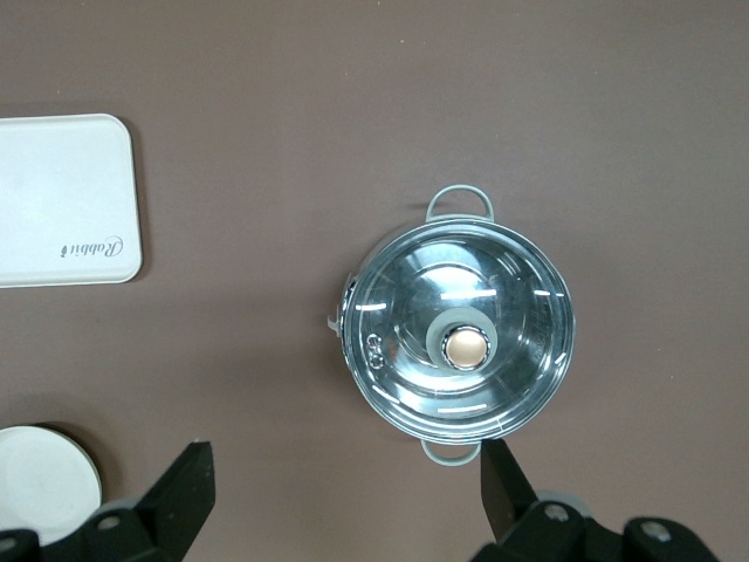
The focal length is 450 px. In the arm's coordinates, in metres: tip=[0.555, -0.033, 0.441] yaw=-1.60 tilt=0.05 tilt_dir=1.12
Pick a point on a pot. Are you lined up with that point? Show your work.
Pot: at (453, 322)
Where the gripper would land: (380, 302)
Offset right in the image ≈ 0.073 m
Offset up in the image ≈ -0.005 m
Image right, in the arm's axes = (cos(yaw), sin(yaw)) = (cos(-1.60), sin(-1.60)) = (-0.029, -1.000)
Image up, in the arm's axes = (-sin(yaw), cos(yaw)) = (1.000, -0.029)
Move = offset right × image right + offset up × image up = 0.073 × (-0.029, -1.000) + (-0.005) × (1.000, -0.029) = (-0.007, -0.073) m
Goal = tip + move = (0.555, -0.033) + (-0.007, -0.073) = (0.548, -0.106) m
Distance to move = √((-0.007)² + (-0.073)²) = 0.073 m
Lined up (within 0.02 m)? 0.073 ≥ 0.02, so no
